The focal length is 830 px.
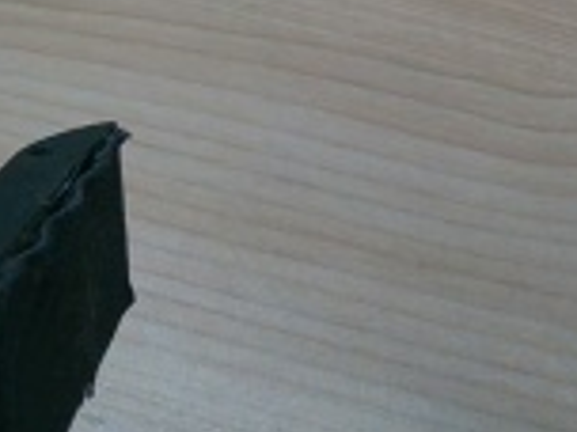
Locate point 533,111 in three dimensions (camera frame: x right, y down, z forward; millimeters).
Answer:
(53, -22, 174)

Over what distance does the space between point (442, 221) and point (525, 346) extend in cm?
2.9

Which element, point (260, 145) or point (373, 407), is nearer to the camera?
point (373, 407)

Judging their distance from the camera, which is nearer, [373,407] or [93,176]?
[93,176]

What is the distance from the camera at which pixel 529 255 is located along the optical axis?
155 millimetres

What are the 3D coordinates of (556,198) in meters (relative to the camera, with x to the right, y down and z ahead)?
(0.053, -0.003, 0.162)

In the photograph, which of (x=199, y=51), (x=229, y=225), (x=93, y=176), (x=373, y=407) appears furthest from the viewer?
(x=199, y=51)

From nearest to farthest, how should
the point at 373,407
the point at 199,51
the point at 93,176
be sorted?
the point at 93,176, the point at 373,407, the point at 199,51

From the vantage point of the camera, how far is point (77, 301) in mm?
88

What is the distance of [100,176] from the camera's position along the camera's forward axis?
0.091 meters

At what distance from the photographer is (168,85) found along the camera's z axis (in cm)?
18.5

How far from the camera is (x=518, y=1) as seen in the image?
0.192 meters

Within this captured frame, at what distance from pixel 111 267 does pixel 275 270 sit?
0.205 feet

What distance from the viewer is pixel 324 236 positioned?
0.161 metres

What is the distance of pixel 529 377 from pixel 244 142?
7.3 cm

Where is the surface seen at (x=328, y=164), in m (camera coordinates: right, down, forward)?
(0.008, -0.011, 0.170)

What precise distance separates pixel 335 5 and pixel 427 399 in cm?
9.8

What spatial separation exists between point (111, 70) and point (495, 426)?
112 millimetres

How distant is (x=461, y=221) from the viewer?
6.32 inches

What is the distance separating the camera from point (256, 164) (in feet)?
0.561

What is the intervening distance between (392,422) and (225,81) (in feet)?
0.274

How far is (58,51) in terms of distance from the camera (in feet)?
0.630

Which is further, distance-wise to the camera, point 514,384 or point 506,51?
point 506,51
